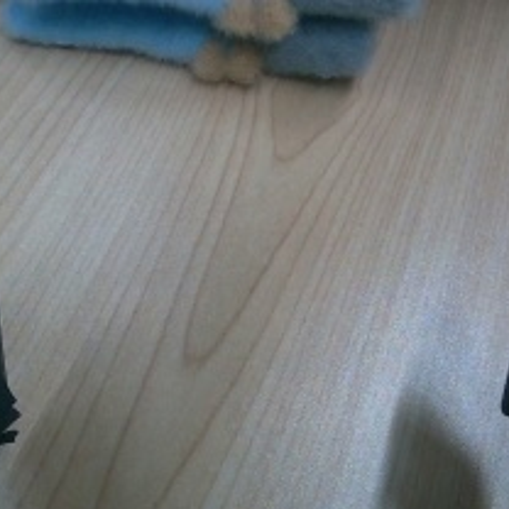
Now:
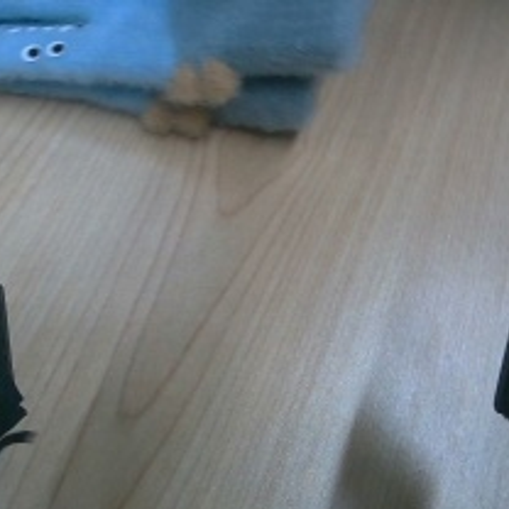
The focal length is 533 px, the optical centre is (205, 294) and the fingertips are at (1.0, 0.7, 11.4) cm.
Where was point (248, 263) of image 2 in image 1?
[309, 207]
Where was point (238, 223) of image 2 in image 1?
[297, 168]
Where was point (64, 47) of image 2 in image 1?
out of view
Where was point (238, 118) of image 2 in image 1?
[292, 64]
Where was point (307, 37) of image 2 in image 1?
out of view
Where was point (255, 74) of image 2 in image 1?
[313, 13]
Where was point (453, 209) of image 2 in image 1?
out of view
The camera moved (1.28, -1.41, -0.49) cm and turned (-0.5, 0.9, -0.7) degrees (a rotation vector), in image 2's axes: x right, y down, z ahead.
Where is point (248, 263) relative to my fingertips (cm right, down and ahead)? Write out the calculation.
Match in image 1: (309, 207)
Lens distortion: small
Corrected for the turn = (309, 207) rotated by (0.5, -0.9, 0.7) degrees = (302, 204)
Shift in y = 204 - 263 = -59 px
Pixels from centre = 204 - 294 = -90 px
Depth = (focal length * move down - pixels from centre * move ahead) / shift = (533 * (-1.41) - (-90) * (-0.49)) / (-59) = (-751.53 - 44.1) / (-59) = -795.63 / (-59) = 13.5 cm
Right of the camera = (x - centre x) * depth / focal length = (248 - 205) * 13.5 / 533 = 1.1 cm
Down from the camera = (y - centre y) * depth / focal length = (263 - 294) * 13.5 / 533 = -0.8 cm
From the fingertips = (right, down, depth) - fingertips = (1.1, -0.8, 13.5) - (1.0, 0.7, 11.4) = (0.1, -1.5, 2.1) cm
Would closing now pinch that exact spot? no
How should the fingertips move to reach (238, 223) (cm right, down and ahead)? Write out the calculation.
Match in image 1: (297, 168)
Lens distortion: small
Corrected for the turn = (297, 168) rotated by (0.5, -0.9, 0.7) degrees = (290, 164)
Shift in y = 164 - 223 = -59 px
Pixels from centre = 164 - 294 = -130 px
Depth = (focal length * move down - pixels from centre * move ahead) / shift = (533 * (-1.41) - (-130) * (-0.49)) / (-59) = (-751.53 - 63.7) / (-59) = -815.23 / (-59) = 13.8 cm
Right of the camera = (x - centre x) * depth / focal length = (238 - 205) * 13.8 / 533 = 0.9 cm
Down from the camera = (y - centre y) * depth / focal length = (223 - 294) * 13.8 / 533 = -1.8 cm
From the fingertips = (right, down, depth) - fingertips = (0.9, -1.8, 13.8) - (1.0, 0.7, 11.4) = (-0.1, -2.5, 2.4) cm
Would closing now pinch that exact spot? no
